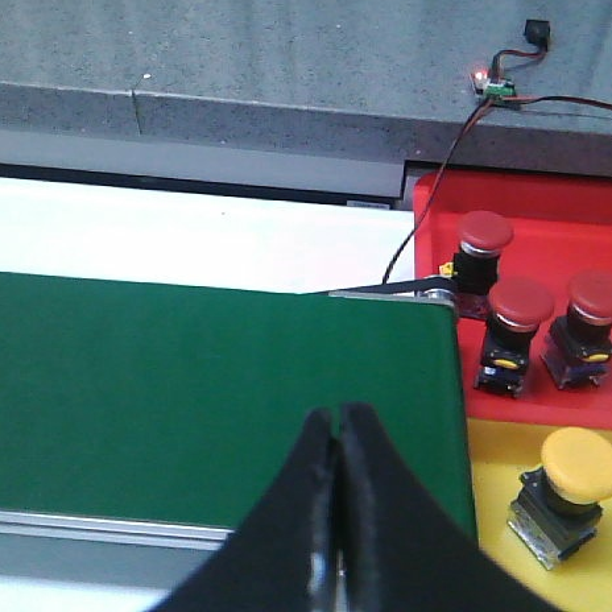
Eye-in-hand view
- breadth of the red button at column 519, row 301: 3.5 cm.
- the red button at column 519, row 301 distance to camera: 38.3 cm.
